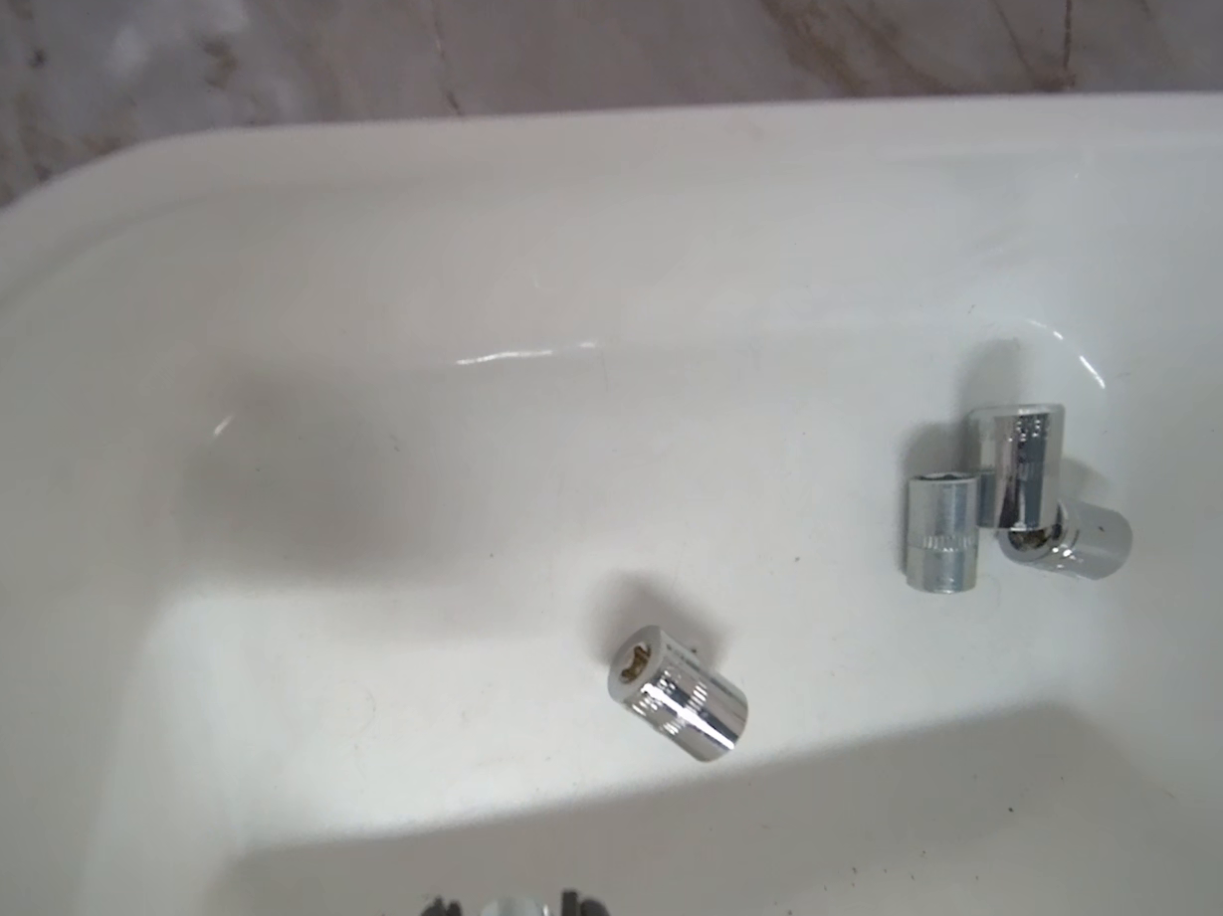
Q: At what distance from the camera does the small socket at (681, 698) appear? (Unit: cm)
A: From the lens, the small socket at (681, 698) is about 14.0 cm away.
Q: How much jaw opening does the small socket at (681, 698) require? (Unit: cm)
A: The width across the small socket at (681, 698) works out to 1.6 cm.
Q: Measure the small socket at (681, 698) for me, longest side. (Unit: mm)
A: The overall length of the small socket at (681, 698) works out to 32 mm.
